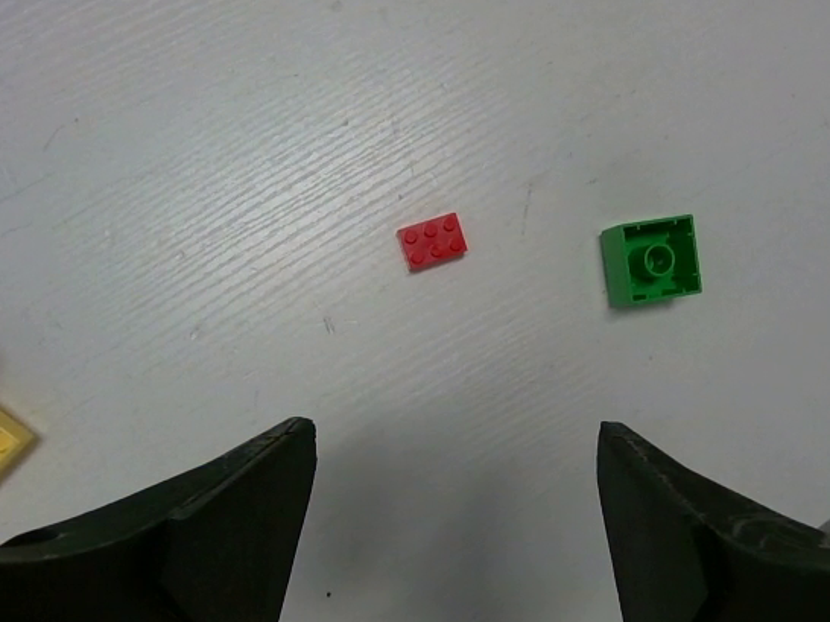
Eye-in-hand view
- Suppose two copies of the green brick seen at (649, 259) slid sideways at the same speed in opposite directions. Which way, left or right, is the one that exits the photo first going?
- right
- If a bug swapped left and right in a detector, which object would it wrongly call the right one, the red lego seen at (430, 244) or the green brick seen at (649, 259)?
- the red lego
